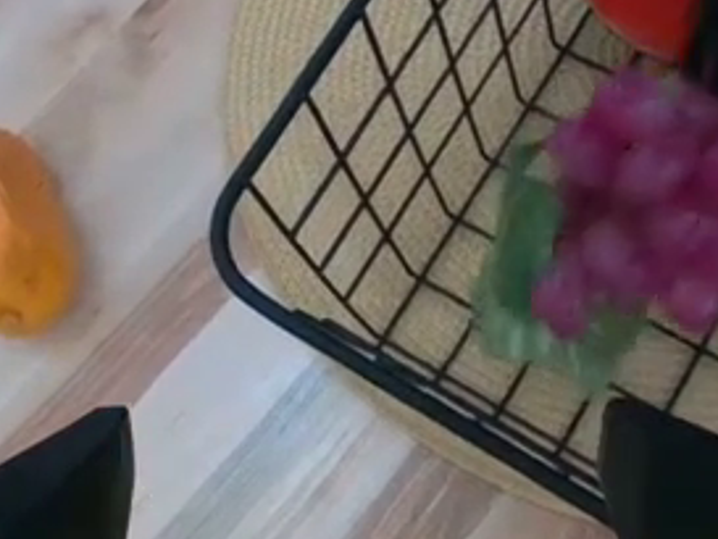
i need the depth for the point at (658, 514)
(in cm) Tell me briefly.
9.4 centimeters, roughly.
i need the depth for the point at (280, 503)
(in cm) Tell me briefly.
32.5 centimeters, roughly.
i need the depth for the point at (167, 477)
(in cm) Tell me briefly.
33.2 centimeters, roughly.
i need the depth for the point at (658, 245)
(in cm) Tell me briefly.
22.3 centimeters, roughly.
